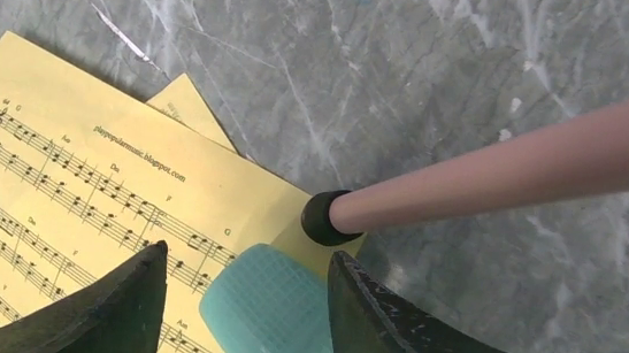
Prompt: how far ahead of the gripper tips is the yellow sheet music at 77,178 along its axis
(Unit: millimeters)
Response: 70 mm

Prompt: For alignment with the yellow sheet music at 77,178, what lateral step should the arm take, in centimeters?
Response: left: 8.2 cm

